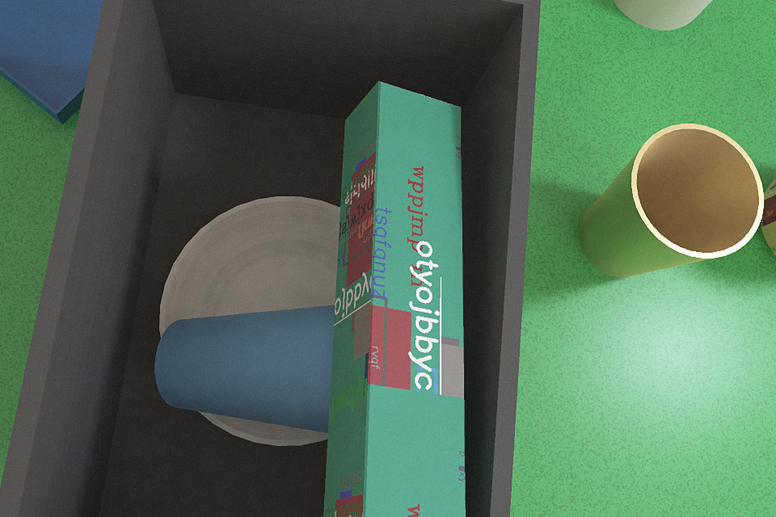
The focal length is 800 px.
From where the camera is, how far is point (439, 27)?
0.417 m

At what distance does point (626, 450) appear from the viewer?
0.520m

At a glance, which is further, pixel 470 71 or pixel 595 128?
pixel 595 128

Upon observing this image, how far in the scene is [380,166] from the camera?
1.205 feet

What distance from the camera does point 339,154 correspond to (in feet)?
1.752

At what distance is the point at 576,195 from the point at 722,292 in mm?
121

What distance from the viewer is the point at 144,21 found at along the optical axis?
1.333ft

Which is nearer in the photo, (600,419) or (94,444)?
(94,444)

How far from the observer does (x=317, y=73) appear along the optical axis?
0.480m

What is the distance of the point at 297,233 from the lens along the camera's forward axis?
503 mm

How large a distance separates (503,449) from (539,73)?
0.324 m

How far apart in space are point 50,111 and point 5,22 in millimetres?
73

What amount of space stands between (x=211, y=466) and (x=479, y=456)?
0.627 feet

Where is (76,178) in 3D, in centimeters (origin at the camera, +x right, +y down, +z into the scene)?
(-13.1, -3.3, 33.7)

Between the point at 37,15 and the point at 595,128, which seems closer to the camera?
the point at 37,15

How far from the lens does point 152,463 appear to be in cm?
47.2

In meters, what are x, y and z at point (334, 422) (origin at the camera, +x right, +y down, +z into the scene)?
(-0.023, 0.071, 0.351)
